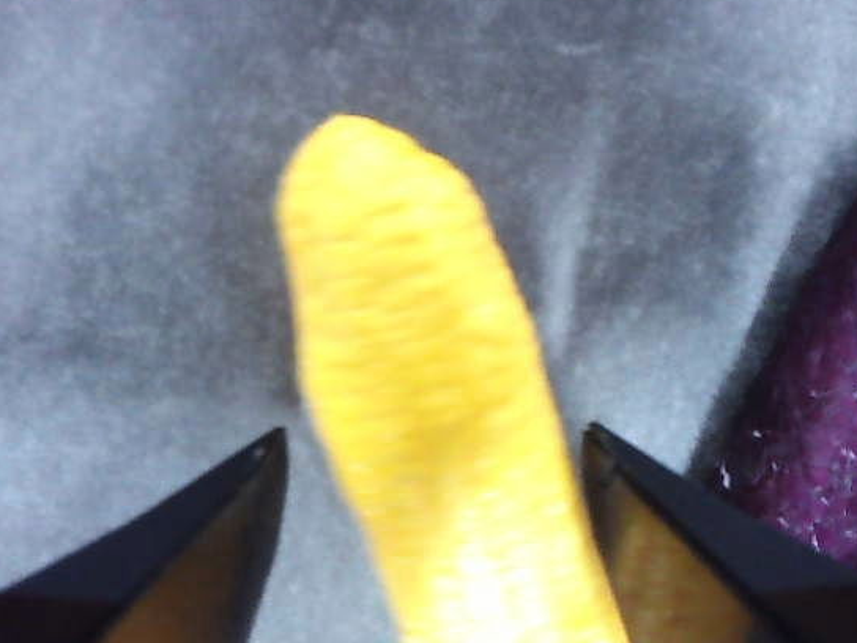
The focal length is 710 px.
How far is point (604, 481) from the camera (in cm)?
11.7
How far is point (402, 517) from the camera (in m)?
0.118
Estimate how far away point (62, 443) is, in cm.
14.5
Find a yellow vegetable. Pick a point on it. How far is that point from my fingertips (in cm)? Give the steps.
Where the fingertips would meet: pixel (435, 449), depth ≈ 13.3 cm
Yellow vegetable: pixel (424, 431), depth ≈ 11.5 cm
Forward = object depth - fingertip depth = 11.5 - 13.3 = -1.8 cm
Right of the fingertips ≈ -0.2 cm
Down from the fingertips ≈ -0.7 cm
Straight-line distance = √(forward² + right² + down²) = √((-1.8)² + (-0.2)² + (-0.7)²) = 1.9 cm
